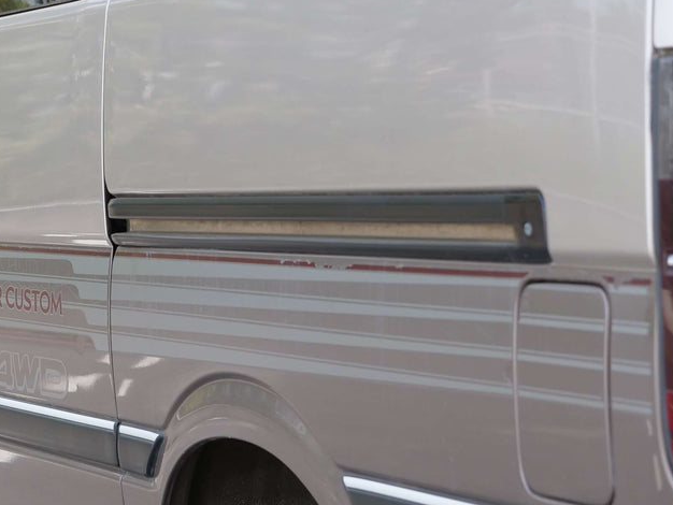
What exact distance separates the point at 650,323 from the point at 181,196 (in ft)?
3.40

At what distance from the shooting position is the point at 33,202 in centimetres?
326

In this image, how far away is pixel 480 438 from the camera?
2.13m

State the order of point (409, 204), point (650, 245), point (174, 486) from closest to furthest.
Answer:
point (650, 245)
point (409, 204)
point (174, 486)

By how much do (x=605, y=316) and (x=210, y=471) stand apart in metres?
1.10

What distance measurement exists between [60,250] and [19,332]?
9.7 inches

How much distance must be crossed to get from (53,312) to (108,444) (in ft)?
0.95

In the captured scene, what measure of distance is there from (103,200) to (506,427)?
1.11 metres

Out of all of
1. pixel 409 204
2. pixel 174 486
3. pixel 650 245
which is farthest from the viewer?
pixel 174 486

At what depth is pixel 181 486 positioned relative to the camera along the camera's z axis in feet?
9.50

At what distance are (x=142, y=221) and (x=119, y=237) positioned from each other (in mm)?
85

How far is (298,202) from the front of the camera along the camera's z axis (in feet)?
8.09

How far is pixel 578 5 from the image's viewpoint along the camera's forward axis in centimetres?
200

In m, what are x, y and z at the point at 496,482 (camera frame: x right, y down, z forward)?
(0.17, 0.25, 2.11)

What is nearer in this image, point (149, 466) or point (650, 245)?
point (650, 245)

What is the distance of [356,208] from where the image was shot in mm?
2346

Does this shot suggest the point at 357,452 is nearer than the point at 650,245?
No

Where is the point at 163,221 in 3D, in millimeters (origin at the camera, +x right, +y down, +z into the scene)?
(-253, -45, 2838)

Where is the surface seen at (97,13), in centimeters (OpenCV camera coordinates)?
(-38, -38, 308)

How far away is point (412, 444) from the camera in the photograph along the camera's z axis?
225 centimetres

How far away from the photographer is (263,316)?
2562 millimetres

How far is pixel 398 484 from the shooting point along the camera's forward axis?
229 centimetres
